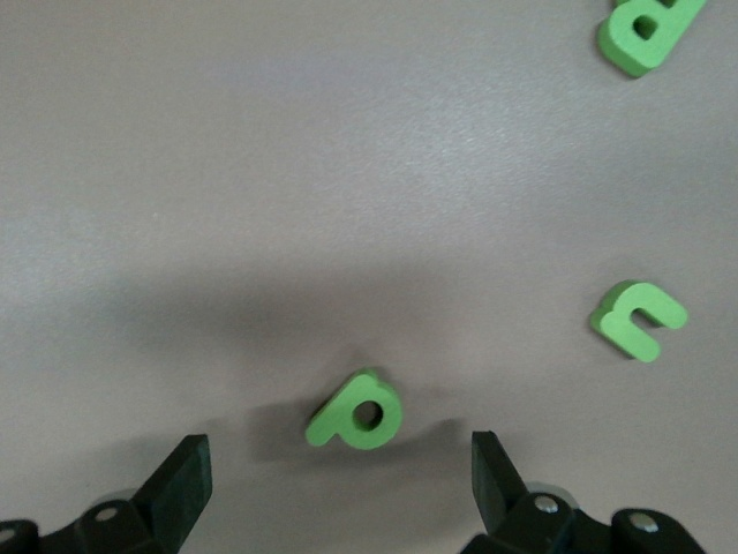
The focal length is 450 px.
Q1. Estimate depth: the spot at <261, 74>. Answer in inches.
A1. Close to 5.8 in.

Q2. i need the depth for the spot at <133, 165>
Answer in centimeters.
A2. It's roughly 15.2 cm from the lens.

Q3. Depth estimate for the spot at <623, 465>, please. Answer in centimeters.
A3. Close to 16.3 cm.

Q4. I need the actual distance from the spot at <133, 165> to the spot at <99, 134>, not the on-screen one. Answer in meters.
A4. My estimate is 0.015 m.

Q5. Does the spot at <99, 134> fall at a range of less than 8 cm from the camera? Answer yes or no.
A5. No

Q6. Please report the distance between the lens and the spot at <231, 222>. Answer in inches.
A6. 6.0 in from the camera.

